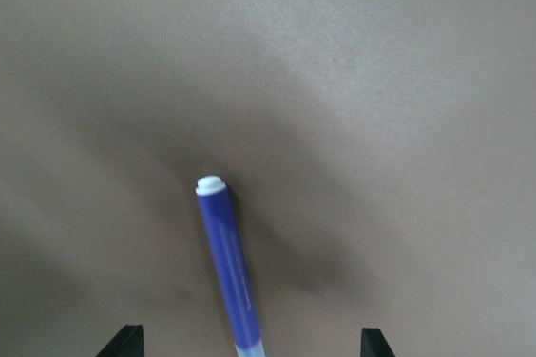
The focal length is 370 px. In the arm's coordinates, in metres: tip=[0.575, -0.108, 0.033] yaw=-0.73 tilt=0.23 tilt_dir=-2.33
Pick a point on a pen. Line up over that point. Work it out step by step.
Pen: at (231, 279)
Where the gripper would land: (258, 285)
Gap right in the picture ≈ -0.014 m
Gap up in the picture ≈ 0.007 m
Picture right, in the arm's axes = (cos(yaw), sin(yaw)) = (cos(-0.73), sin(-0.73)) = (0.745, -0.667)
Picture up, in the arm's axes = (-sin(yaw), cos(yaw)) = (0.667, 0.745)
Move = gap right × picture right + gap up × picture up = -0.014 × (0.745, -0.667) + 0.007 × (0.667, 0.745) = (-0.006, 0.015) m
Target = tip + move = (0.575, -0.108) + (-0.006, 0.015) = (0.569, -0.093) m
Length of the move = √((-0.006)² + 0.015²) = 0.016 m
Lined up before the move (within 0.02 m)? 0.016 < 0.02, so yes
